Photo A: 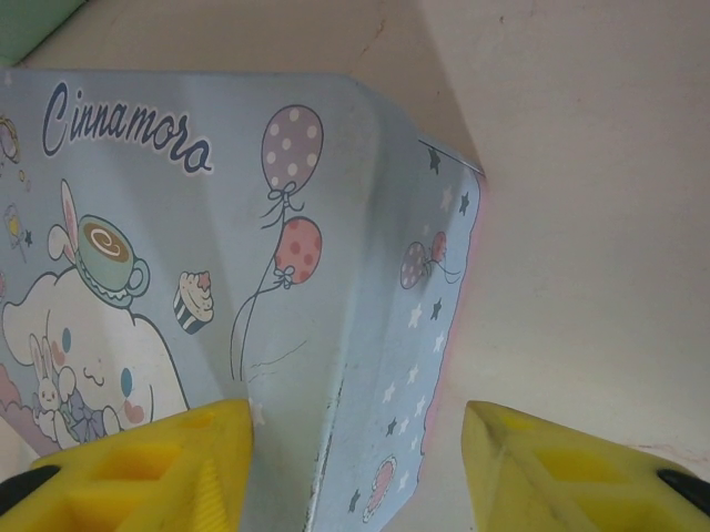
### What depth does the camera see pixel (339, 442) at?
It's roughly 85 millimetres from the lens.

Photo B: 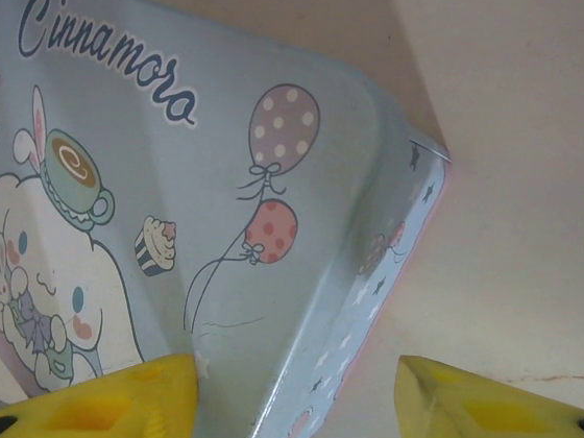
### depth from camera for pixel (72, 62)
Estimated at 108 millimetres.

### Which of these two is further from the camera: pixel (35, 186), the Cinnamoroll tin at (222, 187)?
Pixel (35, 186) is more distant.

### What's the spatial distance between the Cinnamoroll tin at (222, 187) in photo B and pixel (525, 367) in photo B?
About 106 millimetres apart.

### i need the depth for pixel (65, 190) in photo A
Depth: 129 millimetres.

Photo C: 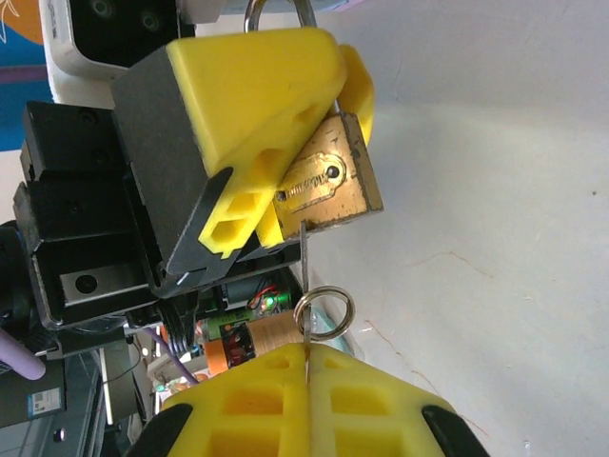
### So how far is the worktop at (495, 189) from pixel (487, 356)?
roughly 57 millimetres

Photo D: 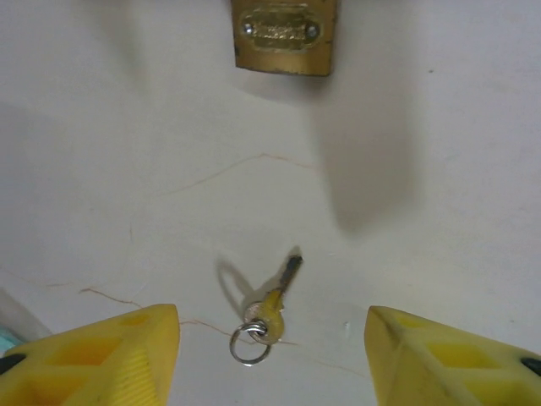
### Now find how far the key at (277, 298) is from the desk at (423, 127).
~70 millimetres

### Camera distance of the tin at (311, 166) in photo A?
Approximately 80 millimetres.

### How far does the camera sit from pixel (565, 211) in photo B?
116 millimetres or so.

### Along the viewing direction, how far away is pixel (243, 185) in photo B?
It's about 81 millimetres away.

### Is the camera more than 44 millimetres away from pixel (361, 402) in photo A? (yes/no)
Yes.

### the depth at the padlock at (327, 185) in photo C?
It's 92 millimetres away.

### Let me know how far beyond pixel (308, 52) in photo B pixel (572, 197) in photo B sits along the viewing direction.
About 40 millimetres.

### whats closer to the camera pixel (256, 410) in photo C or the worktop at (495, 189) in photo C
Pixel (256, 410) in photo C, it seems.

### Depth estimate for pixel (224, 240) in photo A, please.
Close to 93 millimetres.

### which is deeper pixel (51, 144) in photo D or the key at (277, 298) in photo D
Pixel (51, 144) in photo D is deeper.

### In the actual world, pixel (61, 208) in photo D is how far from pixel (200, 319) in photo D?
Approximately 78 millimetres.

